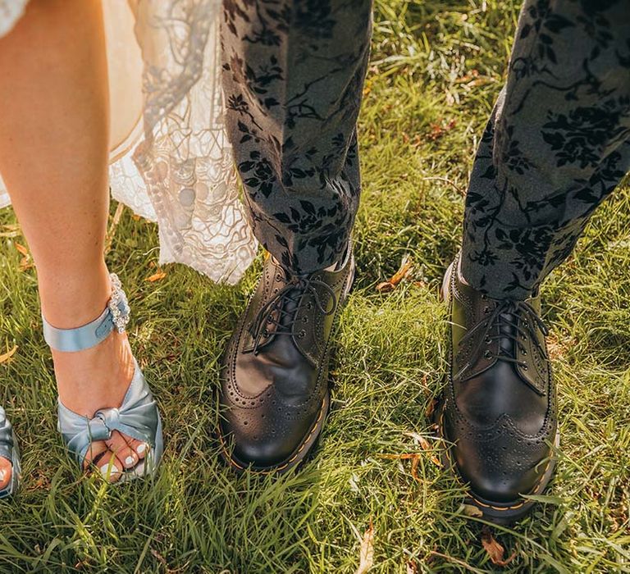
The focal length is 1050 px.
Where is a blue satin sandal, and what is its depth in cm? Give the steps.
Position in the image: (133, 403)
Opposite edges: (110, 275), (130, 478)
Apparent span = sqrt((130 - 110)^2 + (478 - 275)^2) = 204 px
Actual span ≈ 19.0 cm
Depth = focal length * actual span / apparent span = 1050 * 19.0 / 204 = 97.8 cm
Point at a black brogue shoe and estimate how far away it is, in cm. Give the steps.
Position in the image: (497, 401)
Opposite edges: (458, 261), (509, 521)
Apparent span = sqrt((509 - 458)^2 + (521 - 261)^2) = 265 px
Actual span ≈ 25.0 cm
Depth = focal length * actual span / apparent span = 1050 * 25.0 / 265 = 99.1 cm
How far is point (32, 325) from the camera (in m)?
1.075
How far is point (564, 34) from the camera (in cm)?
77.2
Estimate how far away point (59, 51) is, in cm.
77.2
